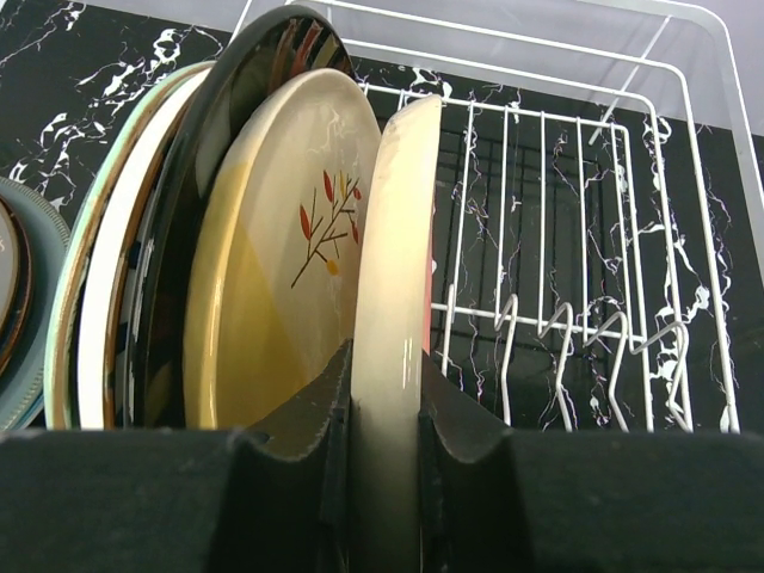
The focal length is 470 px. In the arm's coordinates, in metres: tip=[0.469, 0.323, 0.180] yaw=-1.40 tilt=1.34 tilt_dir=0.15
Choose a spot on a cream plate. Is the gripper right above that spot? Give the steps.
Cream plate: pixel (405, 239)
Where the gripper would land: (381, 352)
Error right in the image ≈ 0.003 m
Error up in the image ≈ 0.004 m
Image right, in the arm's axes = (cos(yaw), sin(yaw)) = (cos(-1.40), sin(-1.40)) = (0.170, -0.985)
Image up, in the arm's axes = (-sin(yaw), cos(yaw)) = (0.985, 0.170)
Move = error right × image right + error up × image up = 0.003 × (0.170, -0.985) + 0.004 × (0.985, 0.170) = (0.004, -0.002) m
Goal = tip + move = (0.469, 0.323) + (0.004, -0.002) = (0.473, 0.321) m
Distance to move = √(0.004² + (-0.002)²) = 0.004 m
Lined up (within 0.02 m)? 0.004 < 0.02, so yes
